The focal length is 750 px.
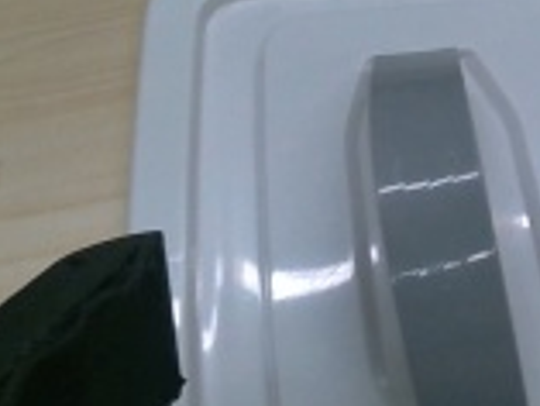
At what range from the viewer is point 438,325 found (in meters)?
0.155

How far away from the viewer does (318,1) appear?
24.8cm

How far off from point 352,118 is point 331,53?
0.027m

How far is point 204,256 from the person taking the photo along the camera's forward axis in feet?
0.675

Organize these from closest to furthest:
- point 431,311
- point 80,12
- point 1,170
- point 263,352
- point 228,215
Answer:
point 431,311, point 263,352, point 228,215, point 1,170, point 80,12

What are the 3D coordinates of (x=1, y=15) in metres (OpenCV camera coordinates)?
(-0.084, -0.060, 0.267)

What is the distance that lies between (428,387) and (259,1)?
146 mm

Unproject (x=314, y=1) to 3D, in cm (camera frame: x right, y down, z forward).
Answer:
(1.6, -6.6, 24.8)

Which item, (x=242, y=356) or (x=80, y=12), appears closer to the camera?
(x=242, y=356)

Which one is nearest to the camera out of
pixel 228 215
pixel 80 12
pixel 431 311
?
pixel 431 311

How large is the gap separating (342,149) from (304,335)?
5.7 centimetres

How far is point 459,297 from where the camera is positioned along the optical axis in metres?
0.154

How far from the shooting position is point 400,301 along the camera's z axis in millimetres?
156

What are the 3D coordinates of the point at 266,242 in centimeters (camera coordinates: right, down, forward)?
(0.0, 1.1, 20.4)

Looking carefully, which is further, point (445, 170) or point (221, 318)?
point (221, 318)

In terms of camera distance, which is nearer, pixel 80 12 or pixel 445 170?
pixel 445 170

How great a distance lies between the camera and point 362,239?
19.9 centimetres

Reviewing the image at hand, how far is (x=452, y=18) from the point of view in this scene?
0.237m

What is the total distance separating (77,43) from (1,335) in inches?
7.62

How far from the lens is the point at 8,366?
72 mm

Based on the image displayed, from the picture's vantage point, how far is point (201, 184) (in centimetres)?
21.8

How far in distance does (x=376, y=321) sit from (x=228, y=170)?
6.4 cm

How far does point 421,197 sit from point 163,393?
3.31 inches
